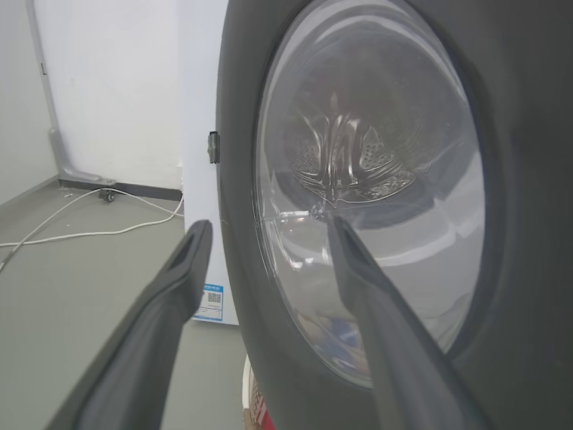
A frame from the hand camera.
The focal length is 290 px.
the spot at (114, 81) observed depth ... 97.6 centimetres
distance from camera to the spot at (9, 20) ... 79.7 centimetres
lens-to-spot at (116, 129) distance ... 106.8 centimetres
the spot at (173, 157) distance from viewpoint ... 110.4 centimetres
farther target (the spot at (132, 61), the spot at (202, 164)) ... the spot at (132, 61)
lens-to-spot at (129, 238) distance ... 95.8 centimetres
